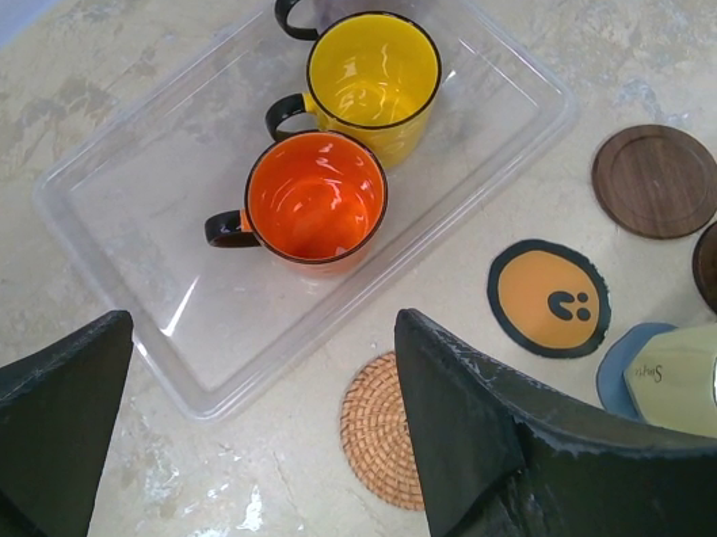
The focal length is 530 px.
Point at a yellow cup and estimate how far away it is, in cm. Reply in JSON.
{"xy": [373, 69], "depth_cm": 40.4}
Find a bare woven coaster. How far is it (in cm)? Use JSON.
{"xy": [376, 442], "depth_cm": 37.0}
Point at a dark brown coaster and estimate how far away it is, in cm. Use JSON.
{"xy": [653, 171], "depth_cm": 39.3}
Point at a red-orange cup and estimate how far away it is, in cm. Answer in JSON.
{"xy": [316, 189], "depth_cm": 39.9}
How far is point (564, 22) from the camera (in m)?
0.434
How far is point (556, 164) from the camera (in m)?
0.407
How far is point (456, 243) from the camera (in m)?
0.401
